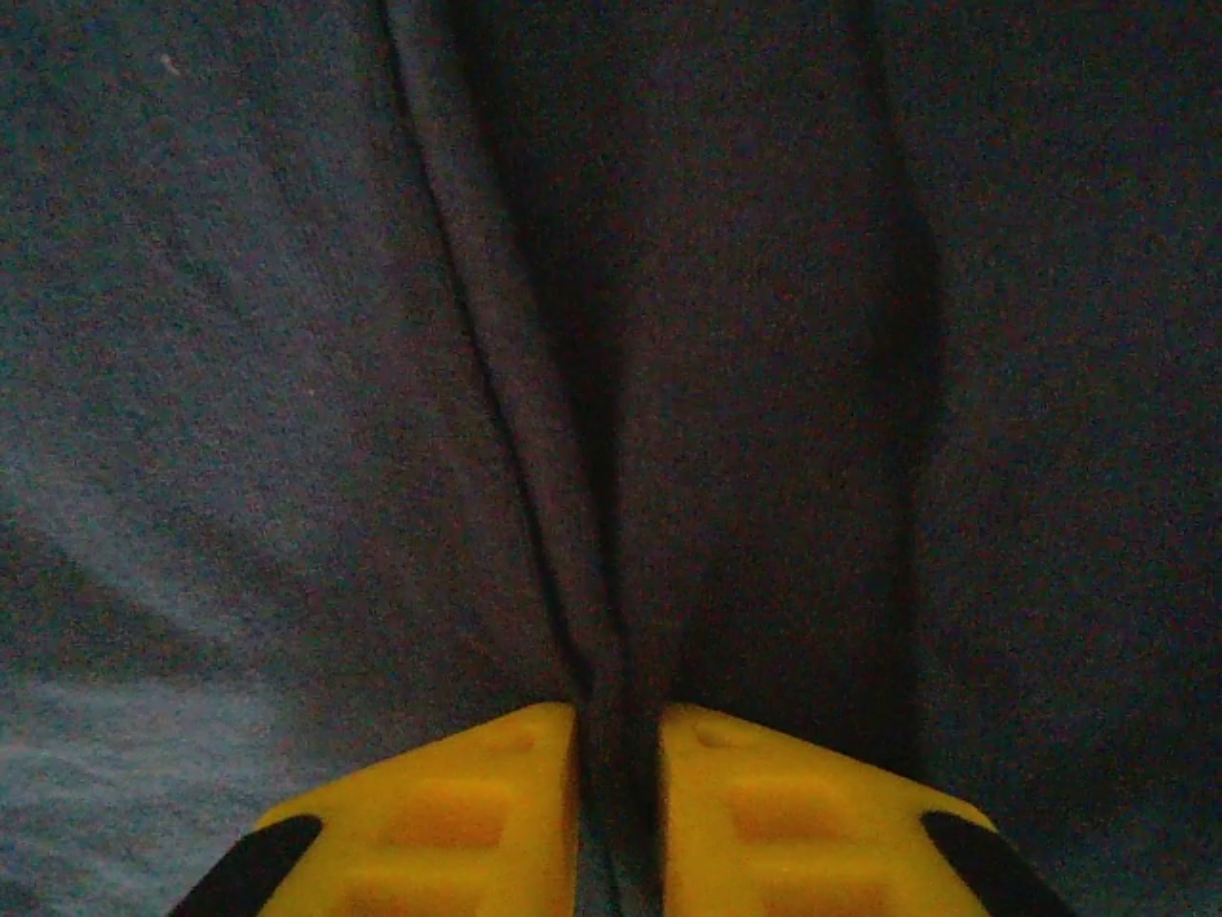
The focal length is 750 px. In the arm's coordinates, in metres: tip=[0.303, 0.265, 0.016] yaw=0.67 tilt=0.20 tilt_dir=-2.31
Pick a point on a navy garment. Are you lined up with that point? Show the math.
Navy garment: at (478, 362)
Spot straight below the gripper: (621, 733)
Gap right in the image ≈ -0.014 m
Gap up in the image ≈ 0.048 m
Image right, in the arm's axes = (cos(yaw), sin(yaw)) = (cos(0.67), sin(0.67)) = (0.784, 0.621)
Image up, in the arm's axes = (-sin(yaw), cos(yaw)) = (-0.621, 0.784)
Move = gap right × image right + gap up × image up = -0.014 × (0.784, 0.621) + 0.048 × (-0.621, 0.784) = (-0.041, 0.029) m
New position = tip + move = (0.303, 0.265) + (-0.041, 0.029) = (0.262, 0.294) m
Length of the move = √((-0.041)² + 0.029²) = 0.050 m
Lined up (within 0.02 m)? 0.050 ≥ 0.02, so no
